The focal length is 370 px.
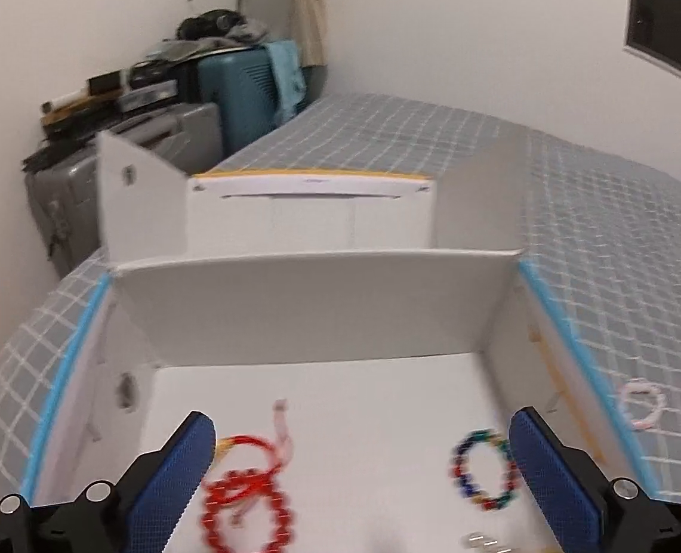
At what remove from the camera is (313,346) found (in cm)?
31.6

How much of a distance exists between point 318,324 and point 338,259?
0.07 meters

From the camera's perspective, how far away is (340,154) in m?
0.81

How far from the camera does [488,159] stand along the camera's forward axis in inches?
13.34

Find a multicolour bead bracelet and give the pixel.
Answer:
(483, 476)

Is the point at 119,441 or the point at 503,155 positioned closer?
the point at 119,441

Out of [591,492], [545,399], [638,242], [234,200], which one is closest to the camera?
[591,492]

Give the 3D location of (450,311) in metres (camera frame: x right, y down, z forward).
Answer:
(0.094, 0.029, 0.304)

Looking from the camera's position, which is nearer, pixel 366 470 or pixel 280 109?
pixel 366 470

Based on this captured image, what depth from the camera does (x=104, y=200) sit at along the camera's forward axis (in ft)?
0.80

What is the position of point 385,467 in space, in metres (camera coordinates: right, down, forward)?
(0.033, 0.144, 0.249)

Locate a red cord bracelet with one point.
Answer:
[250, 452]

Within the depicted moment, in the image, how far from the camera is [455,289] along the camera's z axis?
0.29 m

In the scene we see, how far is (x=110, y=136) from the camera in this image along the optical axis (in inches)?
9.83

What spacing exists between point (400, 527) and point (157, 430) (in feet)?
0.70

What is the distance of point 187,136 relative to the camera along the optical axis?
727 millimetres

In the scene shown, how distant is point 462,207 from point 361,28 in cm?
96.7

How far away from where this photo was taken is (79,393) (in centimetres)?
17.9

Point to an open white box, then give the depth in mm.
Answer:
(316, 306), 288 mm

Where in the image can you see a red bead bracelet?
(247, 527)

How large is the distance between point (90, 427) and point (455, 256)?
291 mm
